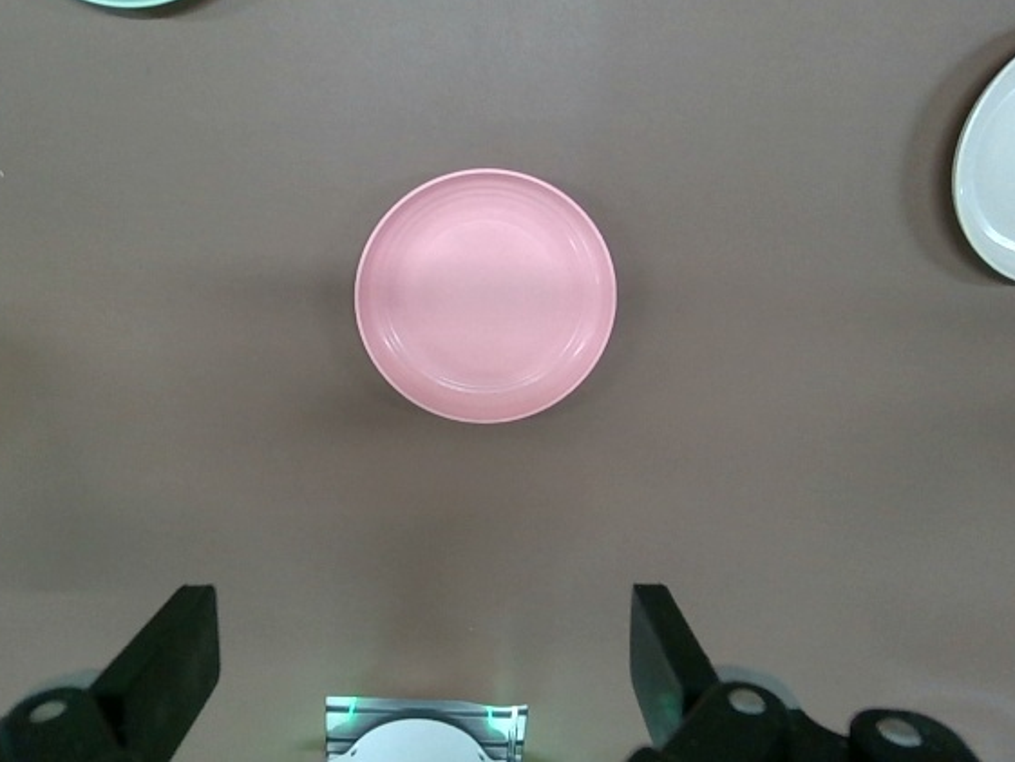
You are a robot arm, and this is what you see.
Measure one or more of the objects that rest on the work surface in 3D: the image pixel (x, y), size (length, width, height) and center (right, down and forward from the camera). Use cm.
pink plate: [482, 295]; [19.2, 19.2, 1.9]; [-1.7, -6.3, 54.2] cm

